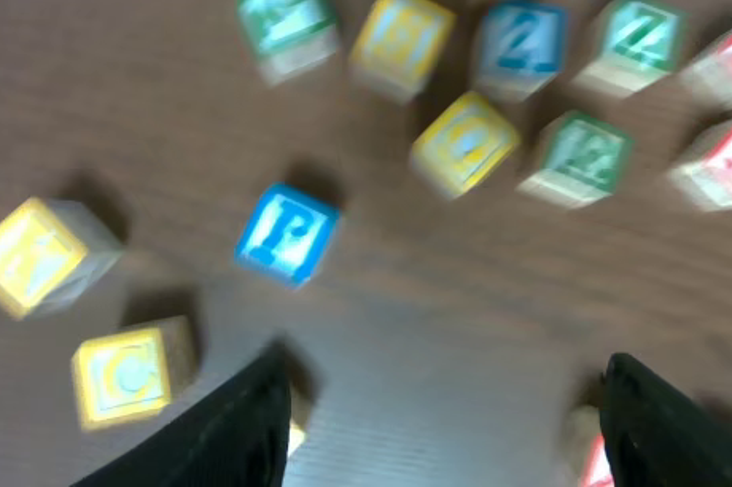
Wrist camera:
If my eyes are on the blue-bordered wooden cube @ (290, 226) and I'm where the camera is, should I glance left or right to spot the yellow block @ (26, 257)?
(A) left
(B) right

A

Would moving the yellow block @ (26, 257) a bit to the right, as the camera sees it, bring it sideways closer to the blue-bordered wooden cube @ (290, 226)?
(A) yes
(B) no

A

